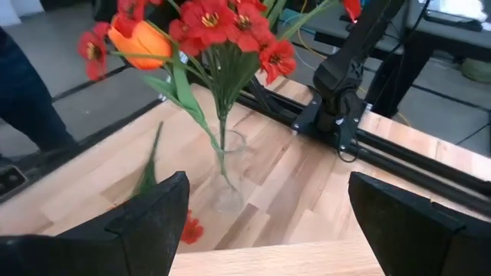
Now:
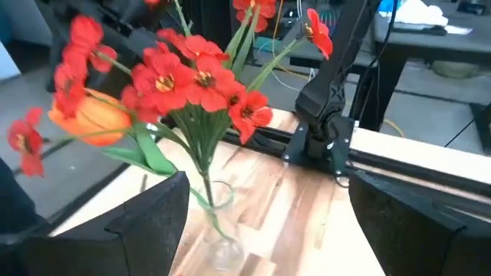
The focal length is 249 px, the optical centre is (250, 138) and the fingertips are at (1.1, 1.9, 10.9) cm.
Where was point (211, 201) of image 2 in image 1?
[223, 145]
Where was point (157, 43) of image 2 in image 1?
out of view
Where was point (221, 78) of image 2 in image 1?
[257, 24]
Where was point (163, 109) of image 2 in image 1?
[205, 41]
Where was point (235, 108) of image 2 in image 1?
[265, 52]
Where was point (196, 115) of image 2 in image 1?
[228, 56]
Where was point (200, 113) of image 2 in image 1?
[233, 54]
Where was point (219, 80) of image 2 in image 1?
[255, 26]
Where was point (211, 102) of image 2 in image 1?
[246, 43]
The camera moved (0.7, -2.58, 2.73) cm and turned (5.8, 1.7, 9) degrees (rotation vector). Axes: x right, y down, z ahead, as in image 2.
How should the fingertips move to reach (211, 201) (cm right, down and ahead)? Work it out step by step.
Same point in image 1: (223, 145)
Lens distortion: small
Corrected for the turn = (223, 145) rotated by (-5.8, -1.7, -9) degrees = (219, 175)
Disparity in y = 175 - 201 = -26 px
Pixels from centre = 175 - 138 = 37 px
Depth = (focal length * move down - pixels from centre * move ahead) / disparity = (249 * (-2.58) - 37 * 2.73) / (-26) = (-642.42 - 101.01) / (-26) = -743.43 / (-26) = 28.6 cm
Right of the camera = (x - centre x) * depth / focal length = (211 - 250) * 28.6 / 249 = -4.5 cm
Down from the camera = (y - centre y) * depth / focal length = (201 - 138) * 28.6 / 249 = 7.2 cm
From the fingertips = (right, down, depth) - fingertips = (-4.5, 7.2, 28.6) - (1.1, 1.9, 10.9) = (-5.6, 5.3, 17.7) cm
If I closed now, would that point be between the fingertips? no
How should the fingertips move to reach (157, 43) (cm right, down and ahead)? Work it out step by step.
Same point in image 1: out of view, so can't triangulate
Depth ≈ 17.6 cm
Right of the camera = (x - centre x) * depth / focal length = (157 - 250) * 17.6 / 249 = -6.6 cm
Down from the camera = (y - centre y) * depth / focal length = (43 - 138) * 17.6 / 249 = -6.7 cm
From the fingertips = (right, down, depth) - fingertips = (-6.6, -6.7, 17.6) - (1.1, 1.9, 10.9) = (-7.7, -8.6, 6.7) cm
If I closed now, would that point be between the fingertips? no
